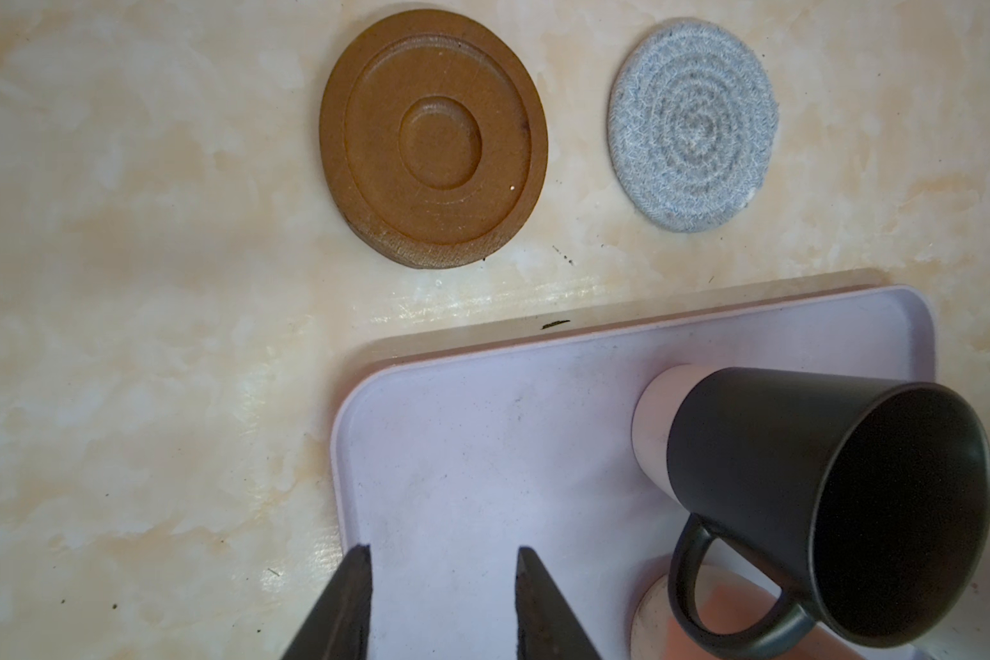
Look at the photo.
Question: Is the brown disc coaster located at (432, 117) less than 10 centimeters from where the fingers end? Write 1 for yes and 0 for no.
Answer: 0

Question: sideways and vertical correction to aim the gripper at the grey crocheted coaster located at (691, 104) (cm)?
Answer: right 13.9 centimeters / up 8.2 centimeters

Question: What distance along the pointing axis separates the jaws from the grey crocheted coaster located at (691, 104) (cm)?
Answer: ~19.6 centimeters

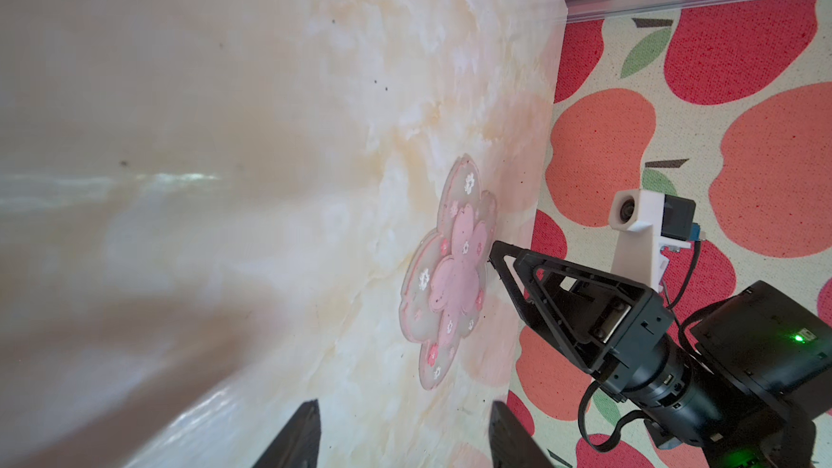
Question: Is the pink flower-shaped coaster located at (447, 272) less than 10 centimeters from where the fingers end? Write 1 for yes and 0 for no.
Answer: 0

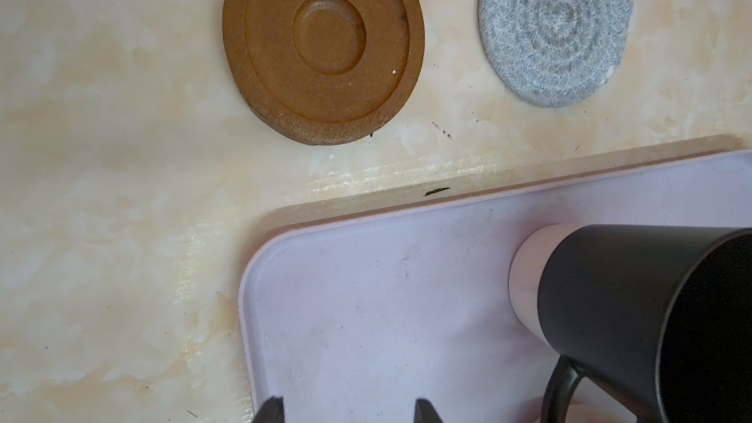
Question: Is the grey crocheted coaster located at (555, 3) less than 47 centimeters from where the fingers end? Write 1 for yes and 0 for no.
Answer: 1

